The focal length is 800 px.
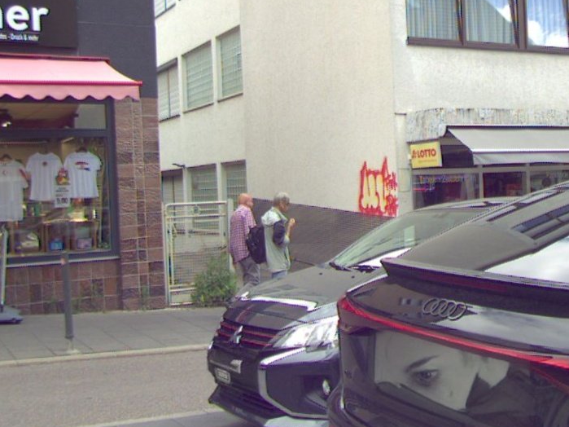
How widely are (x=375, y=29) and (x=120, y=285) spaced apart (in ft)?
20.8

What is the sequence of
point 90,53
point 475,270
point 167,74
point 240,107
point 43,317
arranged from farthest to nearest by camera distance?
point 167,74, point 240,107, point 90,53, point 43,317, point 475,270

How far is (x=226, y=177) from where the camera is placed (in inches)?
894

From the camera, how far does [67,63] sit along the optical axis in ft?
36.1

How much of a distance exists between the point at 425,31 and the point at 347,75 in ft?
5.48

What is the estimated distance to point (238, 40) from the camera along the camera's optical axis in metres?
20.2

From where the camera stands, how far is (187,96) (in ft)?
83.0

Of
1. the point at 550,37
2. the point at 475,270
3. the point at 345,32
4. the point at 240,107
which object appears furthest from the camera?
the point at 240,107

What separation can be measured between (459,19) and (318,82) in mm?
3157

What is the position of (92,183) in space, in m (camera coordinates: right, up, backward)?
(-2.81, 0.43, -12.03)

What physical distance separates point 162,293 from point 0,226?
108 inches

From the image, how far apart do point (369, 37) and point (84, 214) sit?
5881 mm

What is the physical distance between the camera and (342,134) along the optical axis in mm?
15684

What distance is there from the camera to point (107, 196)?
11.9 meters

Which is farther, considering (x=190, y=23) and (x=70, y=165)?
(x=190, y=23)

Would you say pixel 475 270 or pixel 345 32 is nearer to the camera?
pixel 475 270

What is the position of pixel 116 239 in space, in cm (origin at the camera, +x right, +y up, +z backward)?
(-244, -37, -1196)

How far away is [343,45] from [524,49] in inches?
141

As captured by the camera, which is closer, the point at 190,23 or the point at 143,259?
the point at 143,259

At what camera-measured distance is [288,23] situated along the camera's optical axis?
17.6 meters

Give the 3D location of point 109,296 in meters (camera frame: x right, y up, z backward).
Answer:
(-2.54, -1.15, -12.00)

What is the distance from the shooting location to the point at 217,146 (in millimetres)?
22879

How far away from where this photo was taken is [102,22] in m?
11.8
